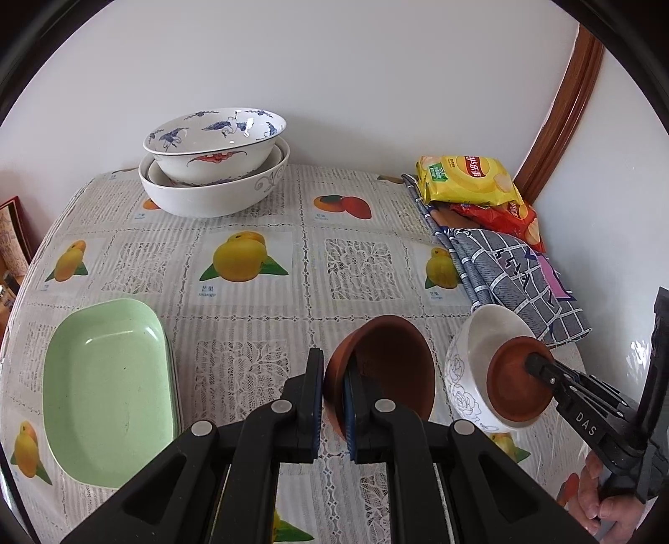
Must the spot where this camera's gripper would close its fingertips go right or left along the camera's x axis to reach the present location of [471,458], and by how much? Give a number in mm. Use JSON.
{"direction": "right", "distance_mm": 37}

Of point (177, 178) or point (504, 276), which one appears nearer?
point (177, 178)

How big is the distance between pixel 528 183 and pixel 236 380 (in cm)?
72.4

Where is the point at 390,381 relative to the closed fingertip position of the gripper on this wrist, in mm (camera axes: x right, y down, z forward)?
(33, 14, 1)

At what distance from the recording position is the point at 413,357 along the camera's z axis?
0.422 feet

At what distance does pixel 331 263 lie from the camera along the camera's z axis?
27.5 cm

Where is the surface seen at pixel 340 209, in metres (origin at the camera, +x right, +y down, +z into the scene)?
(0.014, -0.112, 0.341)

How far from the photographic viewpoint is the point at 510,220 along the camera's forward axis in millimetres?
364

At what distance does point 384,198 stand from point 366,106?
16.9 centimetres

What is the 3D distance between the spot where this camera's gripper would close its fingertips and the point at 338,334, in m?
0.098

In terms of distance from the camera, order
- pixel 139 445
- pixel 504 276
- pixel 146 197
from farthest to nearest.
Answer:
pixel 146 197 > pixel 504 276 > pixel 139 445

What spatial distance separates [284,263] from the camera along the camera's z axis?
26.1 centimetres

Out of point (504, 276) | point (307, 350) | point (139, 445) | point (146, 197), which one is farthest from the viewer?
point (146, 197)

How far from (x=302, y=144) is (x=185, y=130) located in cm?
19.7

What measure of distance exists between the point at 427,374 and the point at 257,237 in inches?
8.61

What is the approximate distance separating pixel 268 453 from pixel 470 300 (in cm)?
30.8

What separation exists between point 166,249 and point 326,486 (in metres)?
0.276

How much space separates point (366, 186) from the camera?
399 millimetres

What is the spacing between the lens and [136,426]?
0.131 m

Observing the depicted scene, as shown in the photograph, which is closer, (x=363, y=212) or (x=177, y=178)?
(x=177, y=178)

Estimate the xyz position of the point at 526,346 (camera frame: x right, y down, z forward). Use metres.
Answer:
(0.167, 0.047, 0.169)

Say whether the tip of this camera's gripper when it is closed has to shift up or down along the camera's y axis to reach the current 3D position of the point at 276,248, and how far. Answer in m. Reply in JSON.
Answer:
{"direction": "up", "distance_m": 0.080}

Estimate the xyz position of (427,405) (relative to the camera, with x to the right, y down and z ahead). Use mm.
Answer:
(51, 60, 119)

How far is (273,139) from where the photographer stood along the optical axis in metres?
0.240

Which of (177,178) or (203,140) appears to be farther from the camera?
(203,140)

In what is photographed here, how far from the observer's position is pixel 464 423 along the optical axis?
0.211 feet

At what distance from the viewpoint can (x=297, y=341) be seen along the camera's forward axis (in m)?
0.216
